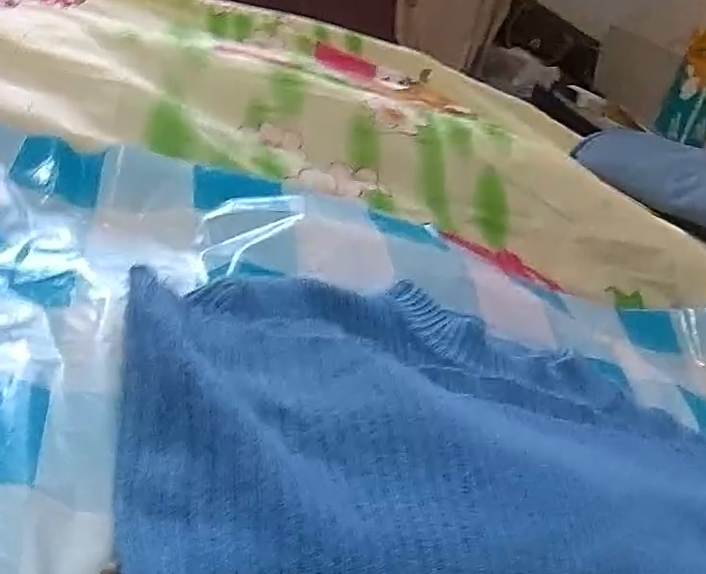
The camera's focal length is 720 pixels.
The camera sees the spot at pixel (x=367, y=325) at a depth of 32.9 cm.
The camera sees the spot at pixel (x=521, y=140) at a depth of 60.4 cm.
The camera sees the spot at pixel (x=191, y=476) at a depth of 20.7 cm.
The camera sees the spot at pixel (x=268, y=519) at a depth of 19.6 cm.
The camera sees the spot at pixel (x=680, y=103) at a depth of 173.6 cm.
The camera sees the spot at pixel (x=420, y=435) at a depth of 25.6 cm.
